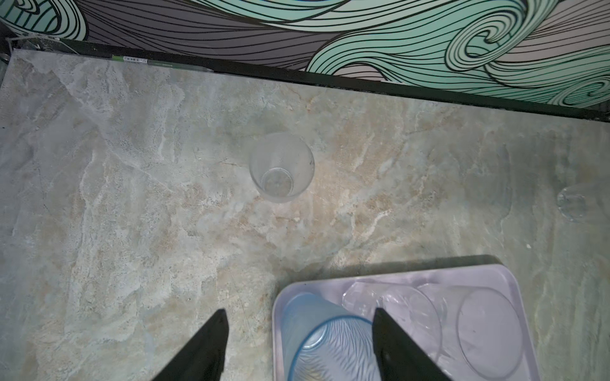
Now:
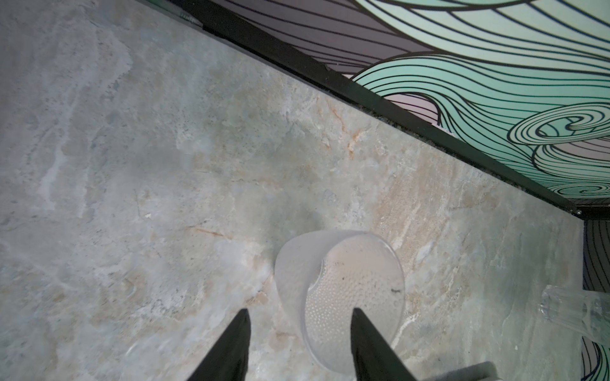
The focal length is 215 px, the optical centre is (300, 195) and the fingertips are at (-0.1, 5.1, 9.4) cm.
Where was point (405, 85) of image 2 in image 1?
[340, 61]
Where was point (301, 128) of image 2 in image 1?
[272, 103]
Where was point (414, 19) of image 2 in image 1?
[317, 22]
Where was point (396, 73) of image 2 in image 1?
[329, 56]
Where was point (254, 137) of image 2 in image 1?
[246, 114]
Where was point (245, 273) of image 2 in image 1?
[251, 183]
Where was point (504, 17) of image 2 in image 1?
out of view
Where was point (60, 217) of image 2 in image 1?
[166, 162]
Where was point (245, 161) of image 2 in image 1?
[242, 126]
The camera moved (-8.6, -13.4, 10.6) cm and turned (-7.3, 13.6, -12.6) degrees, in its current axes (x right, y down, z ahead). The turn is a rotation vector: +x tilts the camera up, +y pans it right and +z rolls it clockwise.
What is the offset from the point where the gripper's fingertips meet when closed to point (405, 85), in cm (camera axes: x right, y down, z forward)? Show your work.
Match in image 1: (340, 61)
Lens distortion: small
Without the rotation = (340, 61) rotated by (7.3, -13.6, 12.6) degrees = (323, 32)
Parallax in x = 323 - 405 = -82 px
Pixels from centre = 323 - 300 = 23 px
Depth = (focal length * move right - pixels from centre * move ahead) / parallax = (215 * (-8.6) - 23 * 10.6) / (-82) = (-1849 - 243.8) / (-82) = -2092.8 / (-82) = 25.5 cm
Right of the camera ≈ 12.5 cm
Down from the camera ≈ -12.3 cm
From the fingertips = (right, down, depth) - fingertips = (12.5, -12.3, 25.5) - (-0.1, 5.1, 9.4) = (12.6, -17.4, 16.1) cm
Is that point where the fingertips would close? no
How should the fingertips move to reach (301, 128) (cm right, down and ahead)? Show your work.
Match in image 1: (272, 103)
Lens distortion: small, but non-square pixels can throw off triangulation
Depth ≈ 19.8 cm
Right of the camera ≈ 0.1 cm
Down from the camera ≈ -5.8 cm
From the fingertips = (right, down, depth) - fingertips = (0.1, -5.8, 19.8) - (-0.1, 5.1, 9.4) = (0.2, -10.9, 10.4) cm
Is that point where the fingertips would close? no
